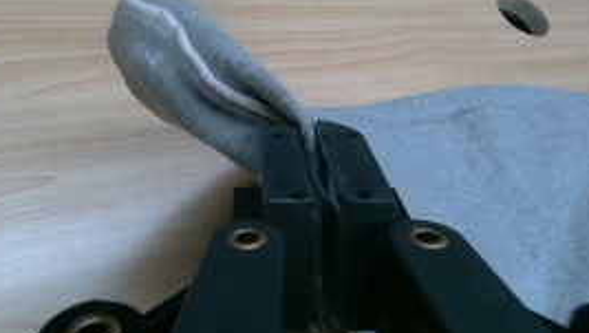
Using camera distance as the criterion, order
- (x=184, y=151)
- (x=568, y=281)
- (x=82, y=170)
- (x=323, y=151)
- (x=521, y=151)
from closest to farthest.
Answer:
(x=323, y=151) < (x=82, y=170) < (x=184, y=151) < (x=568, y=281) < (x=521, y=151)

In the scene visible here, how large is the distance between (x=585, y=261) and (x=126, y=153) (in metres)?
0.250

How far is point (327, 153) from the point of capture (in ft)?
0.327

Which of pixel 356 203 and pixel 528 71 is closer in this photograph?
pixel 356 203

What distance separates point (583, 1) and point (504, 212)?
0.293 metres

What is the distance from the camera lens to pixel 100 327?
0.060 metres

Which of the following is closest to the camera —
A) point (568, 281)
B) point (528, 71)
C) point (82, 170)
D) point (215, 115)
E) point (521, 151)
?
point (215, 115)

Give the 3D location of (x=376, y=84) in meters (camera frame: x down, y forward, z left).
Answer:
(-0.052, 0.306, -0.051)

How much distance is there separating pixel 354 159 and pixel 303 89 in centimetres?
19.3

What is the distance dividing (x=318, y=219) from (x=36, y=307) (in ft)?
0.501

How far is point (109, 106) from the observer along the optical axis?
0.765 feet

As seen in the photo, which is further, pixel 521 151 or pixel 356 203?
pixel 521 151

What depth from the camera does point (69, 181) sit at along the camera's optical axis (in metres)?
0.209

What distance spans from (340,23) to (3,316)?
0.841ft

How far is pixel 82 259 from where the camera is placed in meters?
0.197

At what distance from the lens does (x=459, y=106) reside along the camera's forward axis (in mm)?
308

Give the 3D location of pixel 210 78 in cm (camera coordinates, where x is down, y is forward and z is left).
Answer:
(-2.3, 12.2, 2.2)

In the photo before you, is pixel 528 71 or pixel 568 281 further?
pixel 528 71

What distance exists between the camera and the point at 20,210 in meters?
0.196

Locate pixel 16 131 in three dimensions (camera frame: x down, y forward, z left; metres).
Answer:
(-0.016, 0.211, 0.129)

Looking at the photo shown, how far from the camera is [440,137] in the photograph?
0.951 feet

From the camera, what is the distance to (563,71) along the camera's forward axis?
38.3cm
